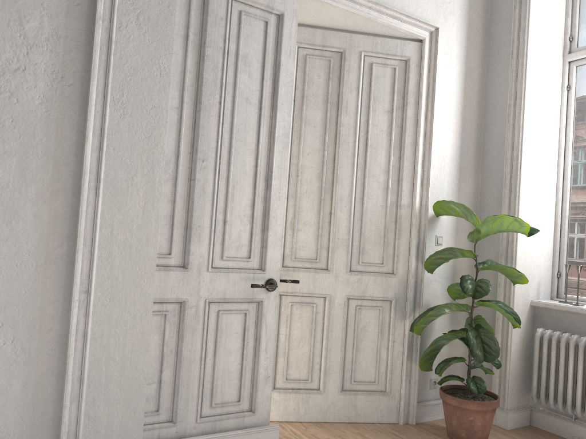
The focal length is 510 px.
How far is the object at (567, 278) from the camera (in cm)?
379.7
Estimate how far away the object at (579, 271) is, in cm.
366.7
